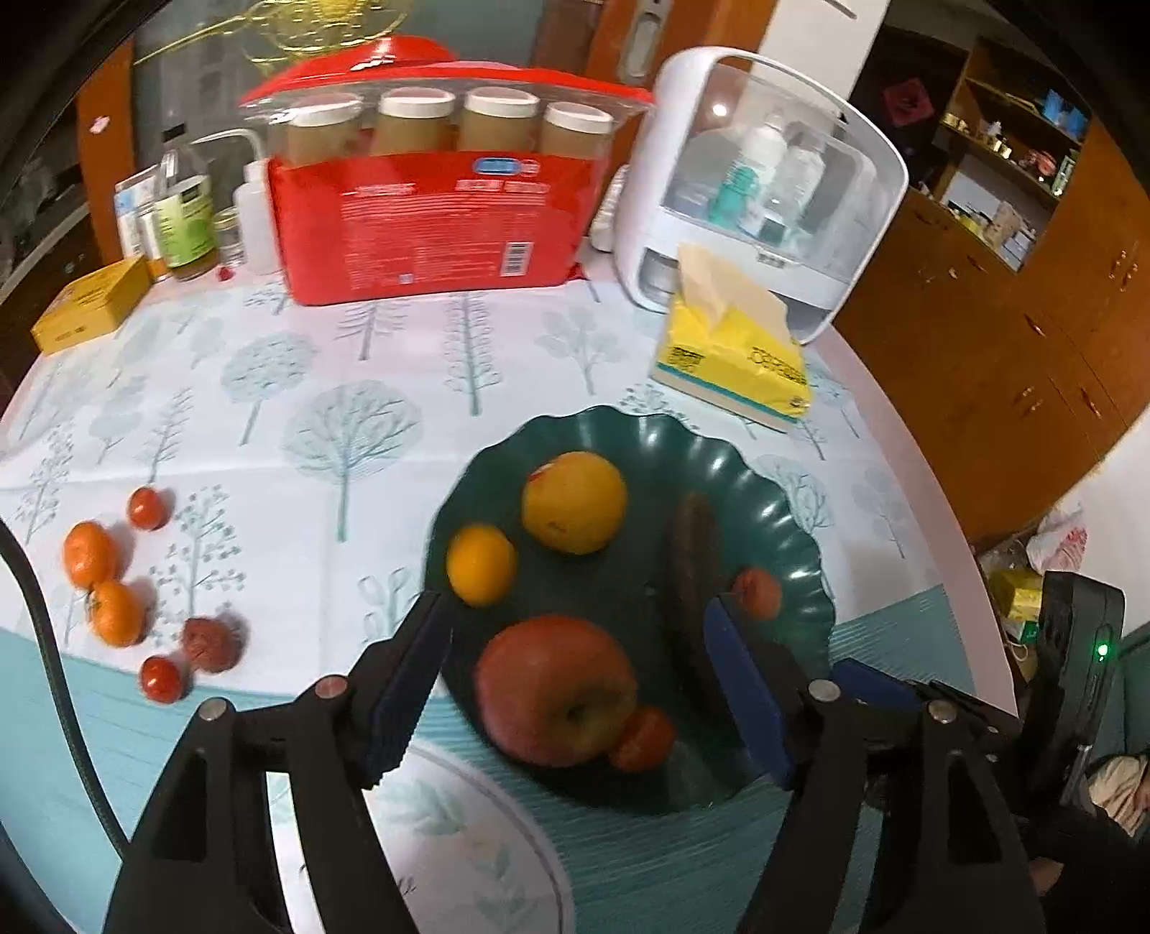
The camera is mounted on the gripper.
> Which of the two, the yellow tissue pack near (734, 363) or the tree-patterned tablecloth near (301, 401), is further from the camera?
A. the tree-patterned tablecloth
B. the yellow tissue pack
B.
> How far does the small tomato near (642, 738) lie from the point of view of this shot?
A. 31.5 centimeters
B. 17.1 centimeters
B.
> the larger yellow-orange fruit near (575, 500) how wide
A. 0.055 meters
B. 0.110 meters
A.
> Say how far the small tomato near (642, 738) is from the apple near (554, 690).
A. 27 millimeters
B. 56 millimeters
B.
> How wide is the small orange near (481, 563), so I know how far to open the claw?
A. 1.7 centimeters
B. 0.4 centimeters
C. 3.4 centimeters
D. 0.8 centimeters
C.
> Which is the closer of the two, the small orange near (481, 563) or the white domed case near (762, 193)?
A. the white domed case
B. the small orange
B.
